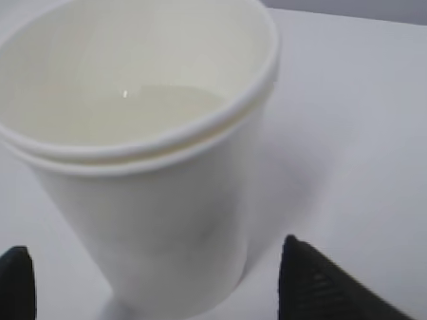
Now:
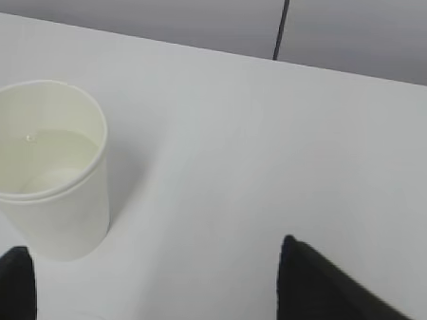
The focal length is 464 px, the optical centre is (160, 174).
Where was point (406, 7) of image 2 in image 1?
out of view
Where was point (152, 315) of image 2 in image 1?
out of view
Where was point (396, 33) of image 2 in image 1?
out of view
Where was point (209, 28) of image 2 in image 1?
[415, 2]
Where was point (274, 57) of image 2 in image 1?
out of view
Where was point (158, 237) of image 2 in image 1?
hidden
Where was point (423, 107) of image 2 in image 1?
out of view
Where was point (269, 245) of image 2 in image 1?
out of view
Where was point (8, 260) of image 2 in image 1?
on the gripper
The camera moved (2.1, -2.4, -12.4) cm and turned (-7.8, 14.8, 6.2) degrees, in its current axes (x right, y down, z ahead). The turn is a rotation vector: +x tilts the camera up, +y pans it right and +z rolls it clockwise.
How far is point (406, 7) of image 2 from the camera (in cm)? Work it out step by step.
In image 1: out of view, so can't triangulate
Depth: about 36.1 cm
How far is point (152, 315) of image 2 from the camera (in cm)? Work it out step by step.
In image 1: out of view, so can't triangulate
Depth: about 26.1 cm
